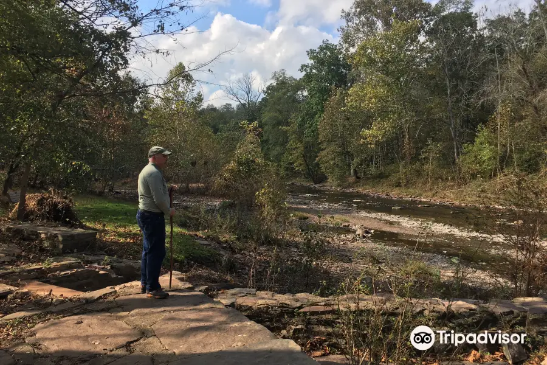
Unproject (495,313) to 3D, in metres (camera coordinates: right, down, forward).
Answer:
(2.86, 1.69, 4.40)

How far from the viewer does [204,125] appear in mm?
29562

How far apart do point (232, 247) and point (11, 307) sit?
601cm

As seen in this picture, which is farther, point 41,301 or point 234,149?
point 234,149

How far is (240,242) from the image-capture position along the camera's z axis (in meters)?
10.3

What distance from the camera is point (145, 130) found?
24.3 m

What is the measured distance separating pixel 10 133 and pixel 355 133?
31.7 m

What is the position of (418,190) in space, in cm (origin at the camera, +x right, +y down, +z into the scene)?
(1197, 68, 2814)

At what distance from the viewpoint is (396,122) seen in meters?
27.5

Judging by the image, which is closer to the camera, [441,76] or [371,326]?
[371,326]

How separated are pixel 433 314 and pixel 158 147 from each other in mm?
3979

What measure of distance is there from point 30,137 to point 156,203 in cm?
519

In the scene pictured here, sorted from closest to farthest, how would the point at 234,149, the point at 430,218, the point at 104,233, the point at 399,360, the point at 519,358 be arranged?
1. the point at 399,360
2. the point at 519,358
3. the point at 104,233
4. the point at 430,218
5. the point at 234,149

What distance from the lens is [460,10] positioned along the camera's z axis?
3070 cm

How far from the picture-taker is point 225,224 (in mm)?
11391

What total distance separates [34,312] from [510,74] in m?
27.0

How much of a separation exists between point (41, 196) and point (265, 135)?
43.3 metres

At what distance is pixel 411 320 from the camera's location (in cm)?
360

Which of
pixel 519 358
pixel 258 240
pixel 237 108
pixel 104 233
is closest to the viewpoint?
pixel 519 358

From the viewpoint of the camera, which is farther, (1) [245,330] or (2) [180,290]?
(2) [180,290]

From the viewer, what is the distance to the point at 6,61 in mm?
5883

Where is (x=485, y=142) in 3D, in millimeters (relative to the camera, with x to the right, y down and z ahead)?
(15005, -2855, 24078)

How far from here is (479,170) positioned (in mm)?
24062
